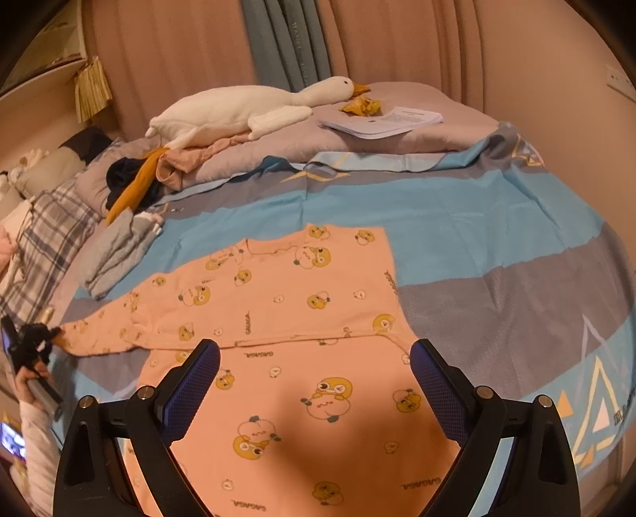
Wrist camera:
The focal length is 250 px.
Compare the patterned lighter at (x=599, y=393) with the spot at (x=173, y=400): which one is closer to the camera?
not in this picture
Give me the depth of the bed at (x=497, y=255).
about 0.271 meters
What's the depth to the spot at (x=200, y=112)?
about 0.585 meters
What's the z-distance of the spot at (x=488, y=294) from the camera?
about 0.239 meters
